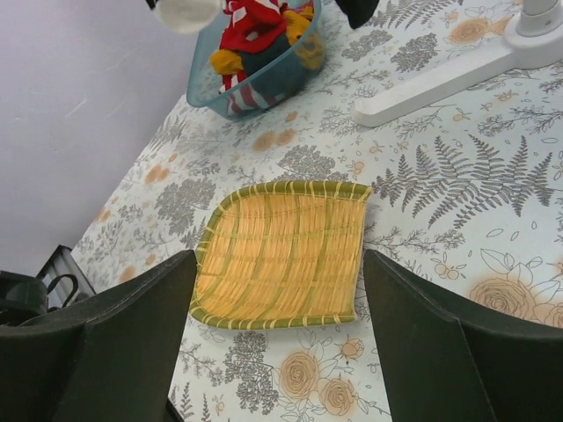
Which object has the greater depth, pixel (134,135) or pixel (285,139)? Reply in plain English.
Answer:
Pixel (134,135) is farther.
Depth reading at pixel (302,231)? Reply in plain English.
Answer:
That's 36.4 cm.
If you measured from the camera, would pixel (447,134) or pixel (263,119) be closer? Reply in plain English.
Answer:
It's pixel (447,134).
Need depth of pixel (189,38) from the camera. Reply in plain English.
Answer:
80.7 cm or so.
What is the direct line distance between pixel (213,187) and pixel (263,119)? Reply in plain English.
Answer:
Best guess: 13.4 cm.
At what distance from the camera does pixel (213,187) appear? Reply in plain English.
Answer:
That's 52.8 cm.
